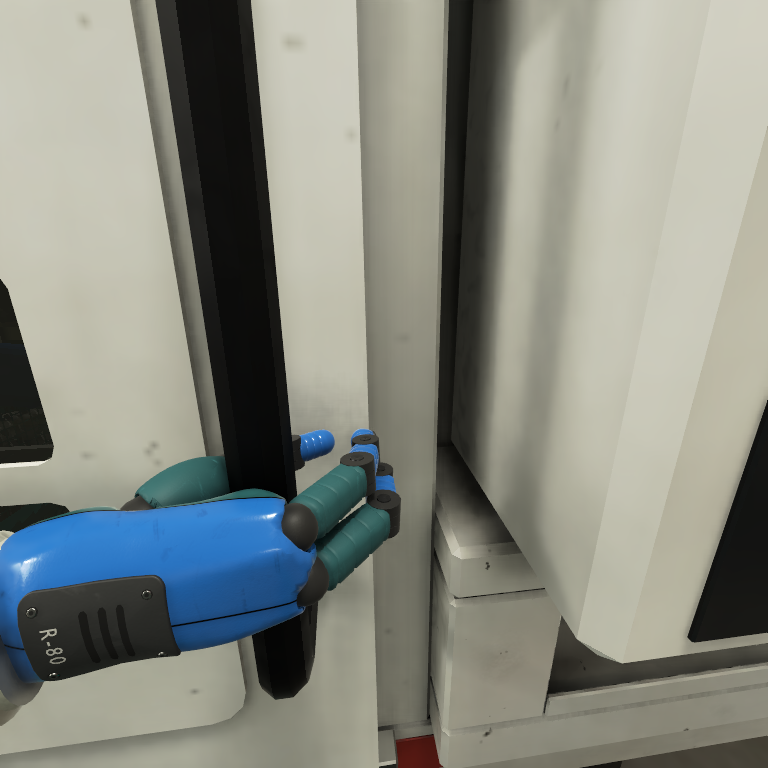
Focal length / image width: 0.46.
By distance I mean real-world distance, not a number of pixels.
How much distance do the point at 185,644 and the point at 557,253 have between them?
22.7 cm

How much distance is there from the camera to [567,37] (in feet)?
0.571

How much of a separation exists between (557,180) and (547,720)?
46.6cm

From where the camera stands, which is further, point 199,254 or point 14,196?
point 14,196

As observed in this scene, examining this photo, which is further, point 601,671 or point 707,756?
point 707,756

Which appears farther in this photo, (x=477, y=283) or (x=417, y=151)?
(x=477, y=283)

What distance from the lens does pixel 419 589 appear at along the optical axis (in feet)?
1.165

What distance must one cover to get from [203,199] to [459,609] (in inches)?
12.68

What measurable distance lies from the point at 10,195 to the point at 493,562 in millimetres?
372

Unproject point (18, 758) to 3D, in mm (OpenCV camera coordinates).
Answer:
(-291, 298, 297)

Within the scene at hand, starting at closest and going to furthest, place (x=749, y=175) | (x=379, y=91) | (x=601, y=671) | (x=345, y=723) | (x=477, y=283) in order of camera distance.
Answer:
1. (x=749, y=175)
2. (x=379, y=91)
3. (x=477, y=283)
4. (x=345, y=723)
5. (x=601, y=671)

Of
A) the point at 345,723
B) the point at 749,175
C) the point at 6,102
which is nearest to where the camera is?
the point at 749,175

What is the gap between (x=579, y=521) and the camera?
18.3 centimetres

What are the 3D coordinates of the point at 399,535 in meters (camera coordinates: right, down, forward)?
(0.014, 0.136, 0.335)

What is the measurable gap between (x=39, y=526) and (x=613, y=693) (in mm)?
479

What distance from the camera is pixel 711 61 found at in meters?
0.112

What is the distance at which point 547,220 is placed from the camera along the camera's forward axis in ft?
0.649

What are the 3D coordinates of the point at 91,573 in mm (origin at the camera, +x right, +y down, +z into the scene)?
(-90, 58, 115)

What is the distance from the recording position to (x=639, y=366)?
143 mm

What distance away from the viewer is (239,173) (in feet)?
0.416

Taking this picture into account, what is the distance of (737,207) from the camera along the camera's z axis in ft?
0.381

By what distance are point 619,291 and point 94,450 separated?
294 millimetres

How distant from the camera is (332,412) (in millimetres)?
247
